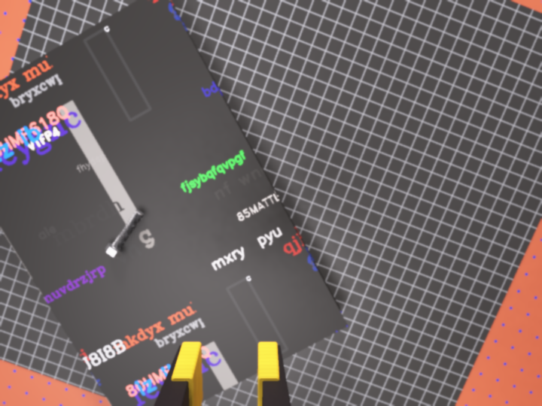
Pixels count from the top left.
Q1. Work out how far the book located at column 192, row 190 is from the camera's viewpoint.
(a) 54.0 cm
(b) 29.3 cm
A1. b

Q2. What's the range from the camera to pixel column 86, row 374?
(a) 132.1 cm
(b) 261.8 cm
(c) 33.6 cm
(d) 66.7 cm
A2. c

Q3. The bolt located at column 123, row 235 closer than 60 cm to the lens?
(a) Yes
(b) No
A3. a

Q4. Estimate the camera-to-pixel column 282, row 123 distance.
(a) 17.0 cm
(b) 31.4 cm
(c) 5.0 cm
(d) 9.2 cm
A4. b

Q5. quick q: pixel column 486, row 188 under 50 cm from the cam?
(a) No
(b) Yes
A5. b

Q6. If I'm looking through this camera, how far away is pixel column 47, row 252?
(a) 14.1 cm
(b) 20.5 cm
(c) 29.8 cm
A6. c

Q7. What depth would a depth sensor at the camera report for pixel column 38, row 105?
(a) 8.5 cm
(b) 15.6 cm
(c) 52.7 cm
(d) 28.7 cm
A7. d

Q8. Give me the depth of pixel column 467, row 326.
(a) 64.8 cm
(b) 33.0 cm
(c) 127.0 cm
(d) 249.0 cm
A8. b

